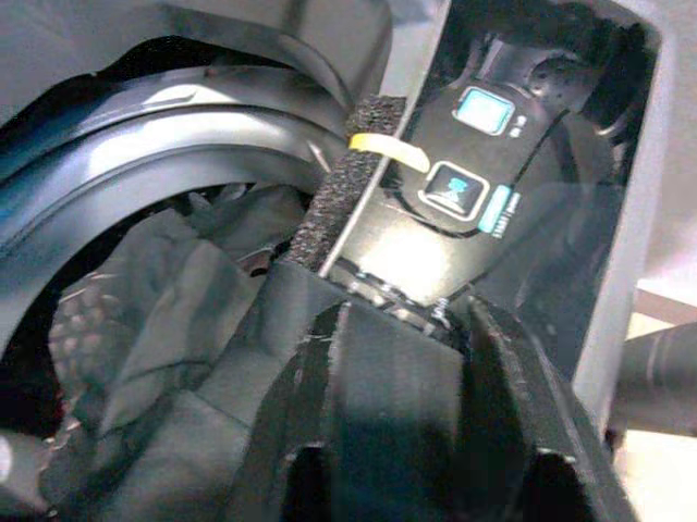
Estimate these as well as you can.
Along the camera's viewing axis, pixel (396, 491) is 9 cm out.
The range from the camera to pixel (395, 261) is 13 cm.
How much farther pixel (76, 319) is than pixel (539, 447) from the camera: 25 cm.
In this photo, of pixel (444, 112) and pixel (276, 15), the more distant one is pixel (276, 15).
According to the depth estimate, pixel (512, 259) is 13 cm from the camera.
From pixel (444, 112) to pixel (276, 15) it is 21 cm.
